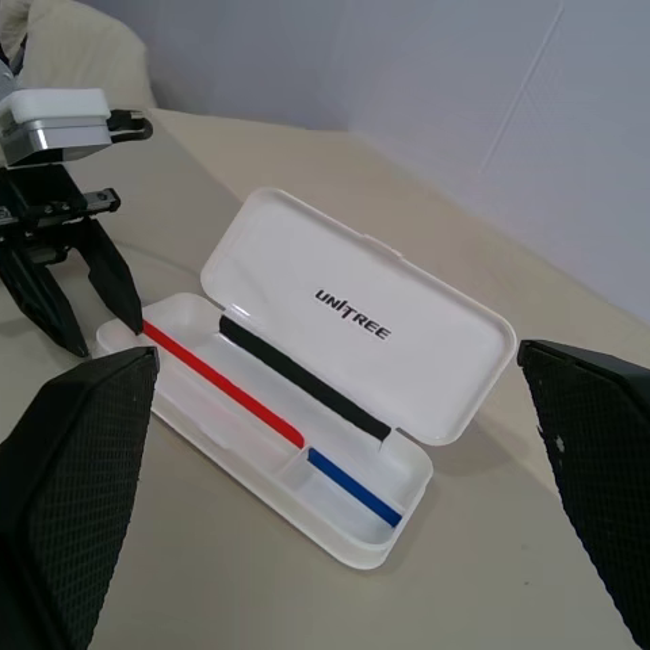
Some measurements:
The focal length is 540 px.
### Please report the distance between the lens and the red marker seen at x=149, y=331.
Around 33.6 cm.

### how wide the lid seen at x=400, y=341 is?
Around 9.2 cm.

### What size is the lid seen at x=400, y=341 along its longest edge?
Around 19.8 cm.

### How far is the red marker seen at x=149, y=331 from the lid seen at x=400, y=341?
Around 15.7 cm.

